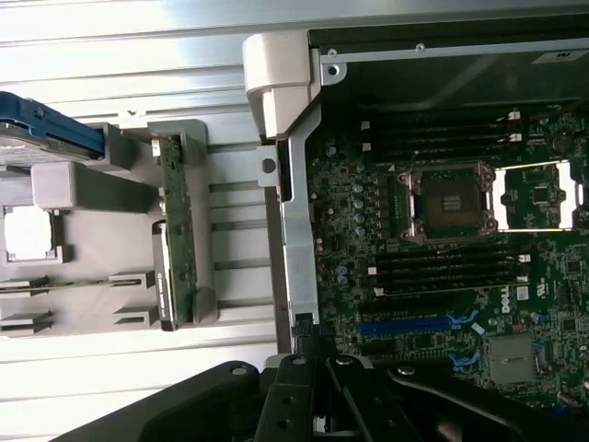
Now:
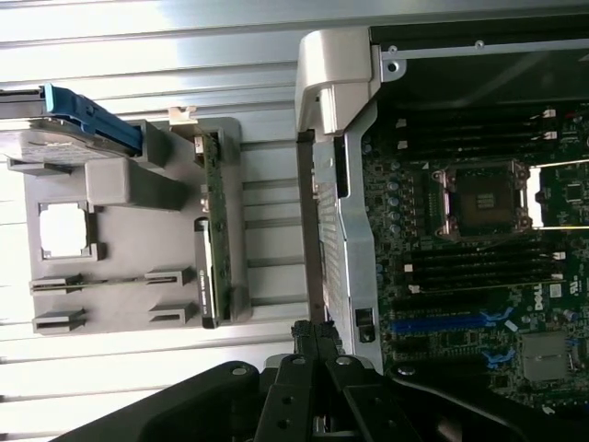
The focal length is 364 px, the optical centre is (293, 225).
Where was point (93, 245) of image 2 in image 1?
[58, 247]
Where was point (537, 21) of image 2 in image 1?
[477, 25]
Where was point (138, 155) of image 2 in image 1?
[101, 157]
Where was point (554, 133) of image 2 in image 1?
[519, 136]
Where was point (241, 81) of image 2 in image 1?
[208, 83]
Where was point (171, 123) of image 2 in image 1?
[122, 127]
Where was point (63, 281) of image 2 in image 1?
[27, 283]
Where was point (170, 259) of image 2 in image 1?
[137, 261]
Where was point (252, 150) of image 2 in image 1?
[220, 152]
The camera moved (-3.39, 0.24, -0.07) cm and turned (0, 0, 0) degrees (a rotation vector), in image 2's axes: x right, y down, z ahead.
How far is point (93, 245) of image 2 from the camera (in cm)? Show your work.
In image 1: (58, 247)
Lens distortion: small
Without the rotation = (58, 247) rotated by (0, 0, 0) degrees = (58, 247)
Parallax in x = 58 - 93 = -35 px
Pixels from centre = 58 - 293 = -235 px
Depth = (focal length * move right - pixels from centre * move ahead) / parallax = (364 * (-3.39) - (-235) * (-0.07)) / (-35) = (-1233.96 - 16.45) / (-35) = -1250.41 / (-35) = 35.7 cm
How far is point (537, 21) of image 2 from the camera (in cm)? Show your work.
In image 1: (477, 25)
Lens distortion: small
Without the rotation = (477, 25) rotated by (0, 0, 0) degrees = (477, 25)
Parallax in x = 477 - 537 = -60 px
Pixels from centre = 477 - 293 = 184 px
Depth = (focal length * move right - pixels from centre * move ahead) / parallax = (364 * (-3.39) - 184 * (-0.07)) / (-60) = (-1233.96 - (-12.88)) / (-60) = -1221.08 / (-60) = 20.4 cm
